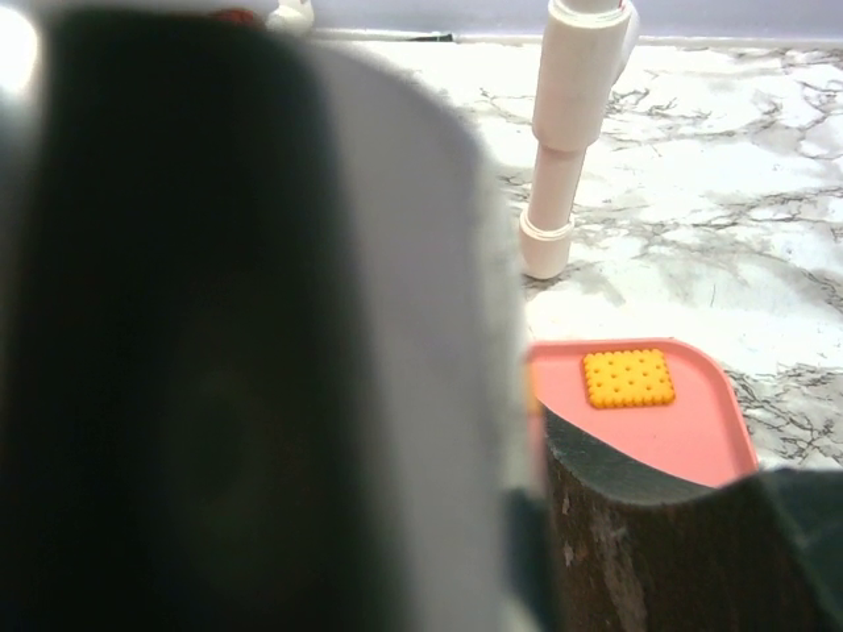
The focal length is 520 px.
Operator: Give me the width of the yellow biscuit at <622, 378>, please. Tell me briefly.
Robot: That'd be about 1.3 in.
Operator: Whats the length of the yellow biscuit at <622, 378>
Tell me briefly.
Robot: around 1.8 in
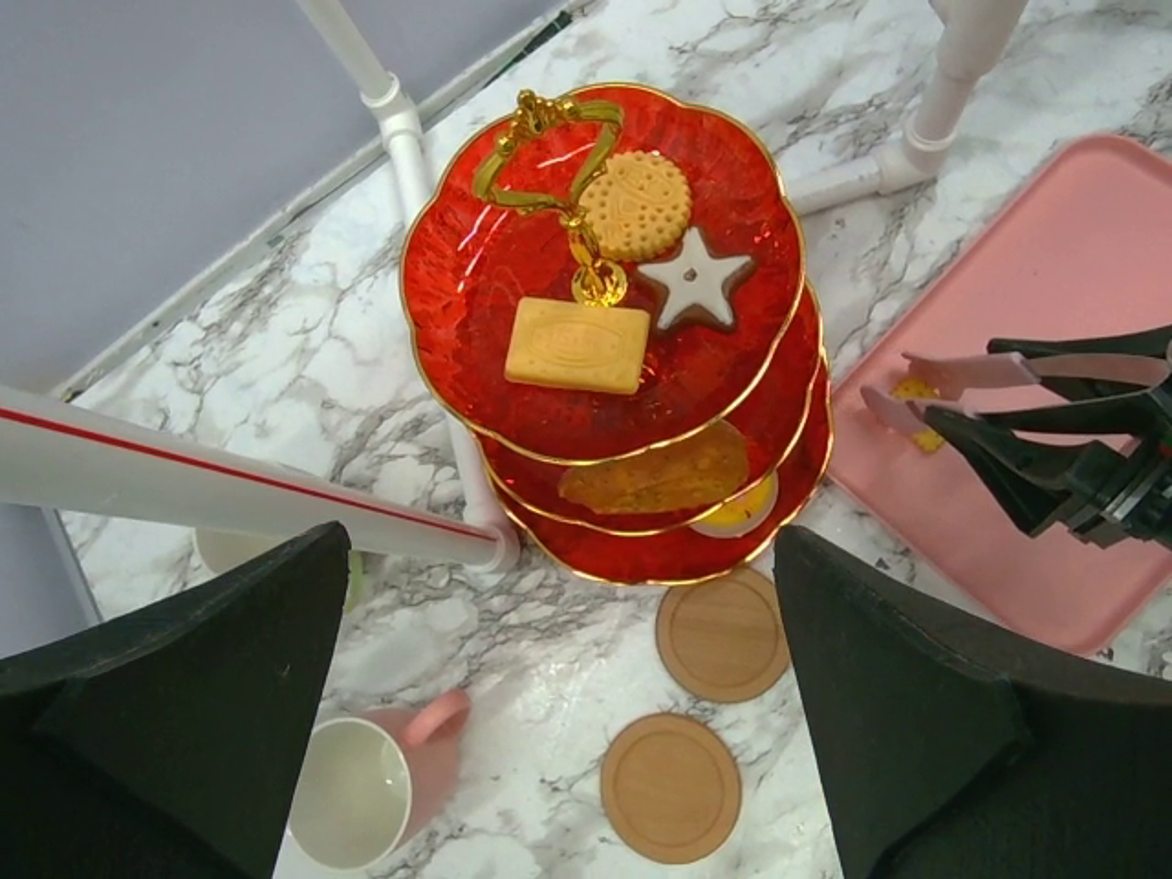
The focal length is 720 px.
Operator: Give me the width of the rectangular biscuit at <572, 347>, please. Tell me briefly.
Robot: That'd be about 1.4 in.
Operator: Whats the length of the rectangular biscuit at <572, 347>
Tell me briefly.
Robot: around 2.1 in
